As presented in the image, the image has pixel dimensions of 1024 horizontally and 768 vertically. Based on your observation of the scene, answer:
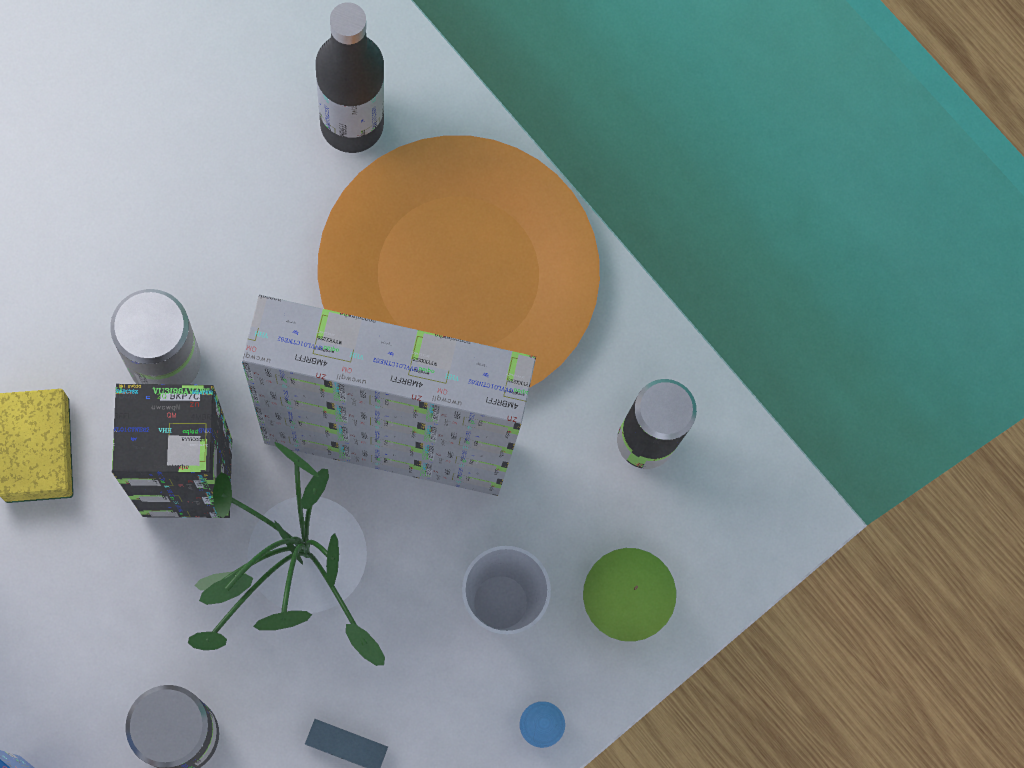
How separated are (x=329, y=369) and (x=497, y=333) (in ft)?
1.134

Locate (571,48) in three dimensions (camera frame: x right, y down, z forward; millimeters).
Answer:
(58, -329, 1882)

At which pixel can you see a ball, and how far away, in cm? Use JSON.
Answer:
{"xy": [542, 724], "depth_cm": 164.6}

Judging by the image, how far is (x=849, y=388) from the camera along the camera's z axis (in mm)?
1862

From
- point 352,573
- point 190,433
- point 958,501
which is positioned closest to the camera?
point 190,433

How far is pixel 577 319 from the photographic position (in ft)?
5.772

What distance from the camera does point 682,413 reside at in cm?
162.4

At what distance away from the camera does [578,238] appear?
1779 millimetres

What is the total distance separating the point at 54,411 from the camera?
1.689 m

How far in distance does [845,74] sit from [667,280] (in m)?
0.675

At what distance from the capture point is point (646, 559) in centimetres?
166.1

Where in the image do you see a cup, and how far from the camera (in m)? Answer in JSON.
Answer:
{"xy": [506, 590], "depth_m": 1.708}

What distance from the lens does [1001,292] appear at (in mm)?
1466

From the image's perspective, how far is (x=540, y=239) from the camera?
1.787 m

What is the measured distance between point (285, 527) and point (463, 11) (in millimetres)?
709

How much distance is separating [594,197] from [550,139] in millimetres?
80

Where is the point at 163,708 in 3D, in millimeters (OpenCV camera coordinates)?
(-281, 262, 1548)

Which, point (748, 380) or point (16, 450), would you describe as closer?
point (16, 450)

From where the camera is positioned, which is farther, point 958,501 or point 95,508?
point 958,501
